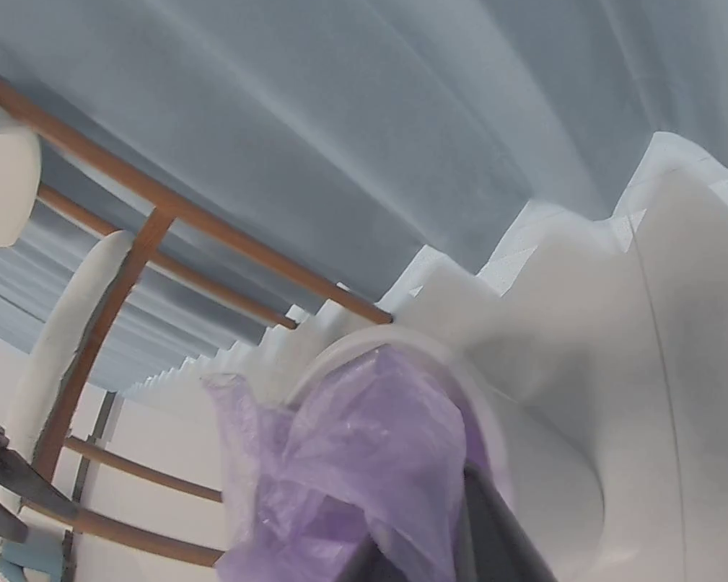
Relative to the camera, is the point at 579,314 farther off than the point at 562,110?
yes
Give me the depth of the point at 417,223. Roughly is fine.
43 centimetres
Am I right that the point at 141,364 is closer to the camera than the point at 726,160, or not?
no
In three-dimensional space, how far apart are the point at 579,314 and the point at 726,160? Roughly is fine.
24 centimetres
Can you tell how far the point at 633,354 is from the camera? Roughly is fine.
30 centimetres
In this picture, how far from the camera is the point at 672,342? Roughly is fine.
28 centimetres
